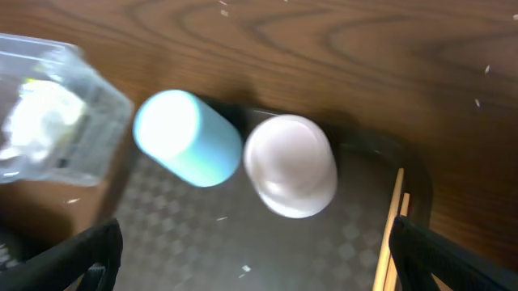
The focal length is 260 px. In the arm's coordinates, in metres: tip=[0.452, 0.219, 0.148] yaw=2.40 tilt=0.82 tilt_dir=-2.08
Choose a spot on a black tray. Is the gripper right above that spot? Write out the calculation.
Black tray: at (200, 233)
Where the gripper would land: (296, 242)
Offset right in the image ~ -0.092 m
Offset up in the image ~ 0.008 m
Image right, in the arm's axes = (cos(yaw), sin(yaw)) = (cos(2.40), sin(2.40)) = (-0.737, 0.675)
Image up, in the arm's axes = (-sin(yaw), cos(yaw)) = (-0.675, -0.737)
Move = offset right * image right + offset up * image up = -0.092 * (-0.737, 0.675) + 0.008 * (-0.675, -0.737) = (0.062, -0.068) m
Target = tip + move = (0.452, 0.219) + (0.062, -0.068) = (0.514, 0.151) m
Length of the move = sqrt(0.062**2 + (-0.068)**2) = 0.092 m
Lined up (within 0.02 m)? 0.092 >= 0.02, so no
